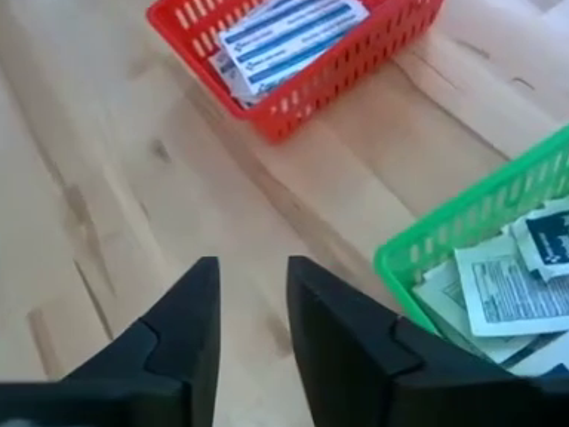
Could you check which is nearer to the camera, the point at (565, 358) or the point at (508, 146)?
the point at (565, 358)
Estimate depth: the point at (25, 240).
0.305 m
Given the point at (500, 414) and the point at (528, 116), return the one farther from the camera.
the point at (528, 116)
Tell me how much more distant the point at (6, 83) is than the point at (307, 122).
0.074 m
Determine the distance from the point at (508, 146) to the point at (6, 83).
0.368 m
